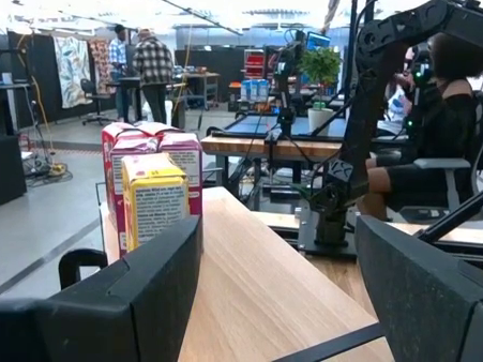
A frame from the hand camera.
Please report the distance between the lens and the yellow box located at column 155, row 180. Answer in cm. Answer: Roughly 24.4 centimeters.
How big is the gap between the gripper tips and the pink box located at column 179, row 144, in cm? Answer: Roughly 25.6 centimeters.
do i go right to grab the red box located at column 134, row 144? Answer: Nope.
Give the along-axis distance from the fingertip plane to the red box located at column 134, row 144. Answer in cm. Answer: Roughly 23.2 centimeters.
do i go right to grab the yellow box located at column 155, row 180? Answer: Nope.
